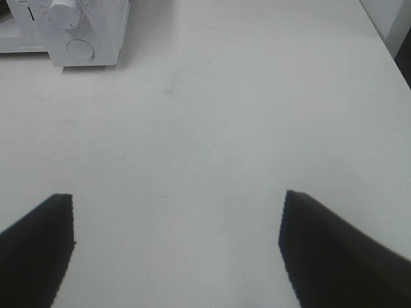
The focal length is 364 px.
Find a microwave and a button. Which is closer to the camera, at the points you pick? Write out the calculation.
Microwave: at (99, 5), depth ≈ 44.9 cm
Button: at (79, 50), depth ≈ 50.2 cm
Comparison: 44.9 < 50.2
Closer to the camera: microwave
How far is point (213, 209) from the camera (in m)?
0.381
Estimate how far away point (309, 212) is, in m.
0.101
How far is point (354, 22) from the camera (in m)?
0.580
